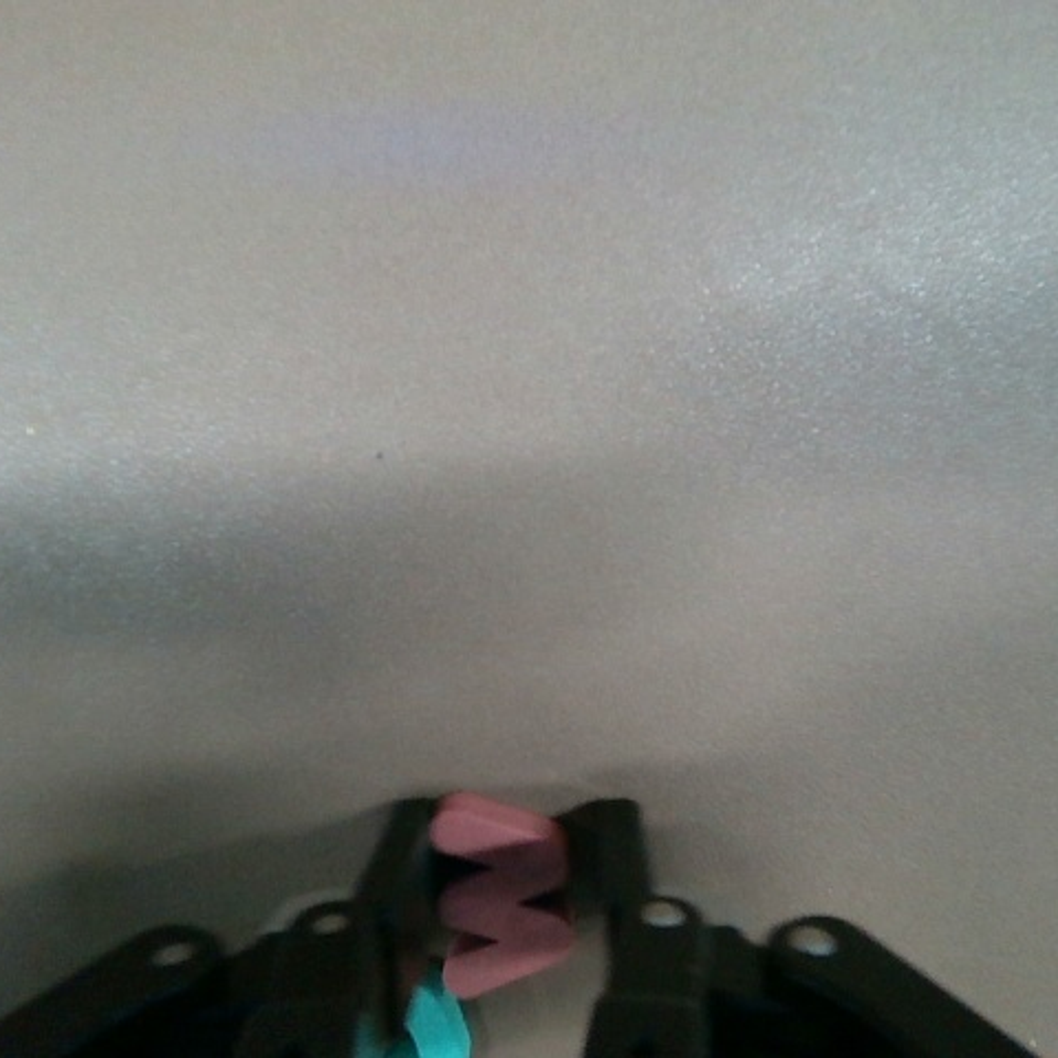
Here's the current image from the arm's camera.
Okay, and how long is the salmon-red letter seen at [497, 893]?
Approximately 3.3 cm.
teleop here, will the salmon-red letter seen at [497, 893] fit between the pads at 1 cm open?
No.
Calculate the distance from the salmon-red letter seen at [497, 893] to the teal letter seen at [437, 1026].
Approximately 2.8 cm.
